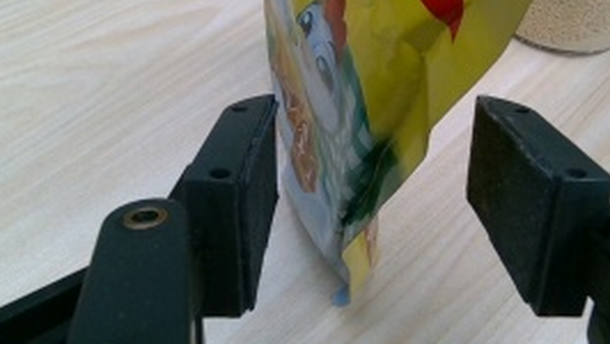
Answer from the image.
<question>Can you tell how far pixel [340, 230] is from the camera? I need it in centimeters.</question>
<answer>11.2</answer>
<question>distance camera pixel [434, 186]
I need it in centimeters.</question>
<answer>19.1</answer>
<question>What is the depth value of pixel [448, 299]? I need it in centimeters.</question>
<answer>16.7</answer>
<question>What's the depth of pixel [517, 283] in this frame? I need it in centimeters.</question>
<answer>9.0</answer>
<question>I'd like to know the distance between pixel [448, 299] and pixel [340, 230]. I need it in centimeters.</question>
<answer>7.4</answer>
